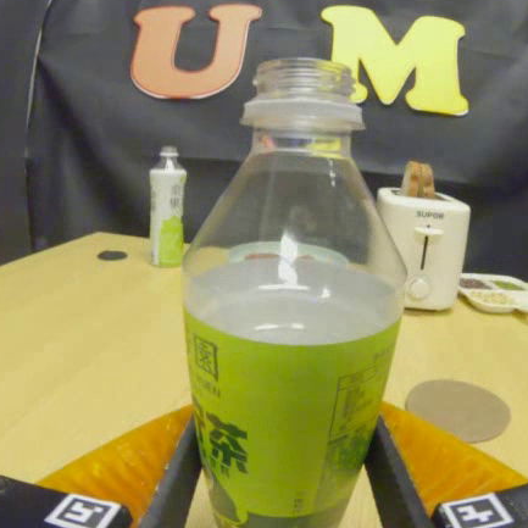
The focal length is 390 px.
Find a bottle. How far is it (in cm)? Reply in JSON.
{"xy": [292, 271], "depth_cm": 9.3}
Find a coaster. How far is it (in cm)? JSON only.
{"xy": [454, 405], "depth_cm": 29.1}
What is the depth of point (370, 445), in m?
0.12
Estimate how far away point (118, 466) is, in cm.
9.2
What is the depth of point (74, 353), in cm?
31.5
